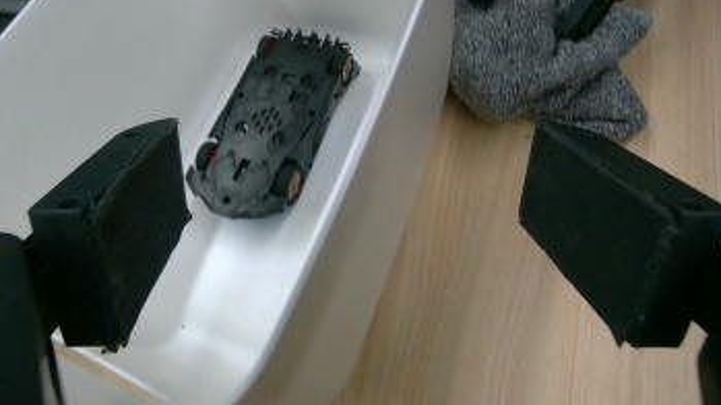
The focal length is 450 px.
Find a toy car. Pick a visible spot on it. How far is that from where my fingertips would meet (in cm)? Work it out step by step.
Where the fingertips would meet: at (362, 165), depth: about 11.2 cm
Toy car: at (269, 125), depth: about 28.6 cm
Forward = object depth - fingertip depth = 28.6 - 11.2 = 17.4 cm
Right of the fingertips: about -4.4 cm
Down from the fingertips: about -2.3 cm
Straight-line distance = sqrt(forward^2 + right^2 + down^2) = sqrt(17.4^2 + (-4.4)^2 + (-2.3)^2) = 18.1 cm
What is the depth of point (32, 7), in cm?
21.2
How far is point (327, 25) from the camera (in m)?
0.333
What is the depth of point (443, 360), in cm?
23.2
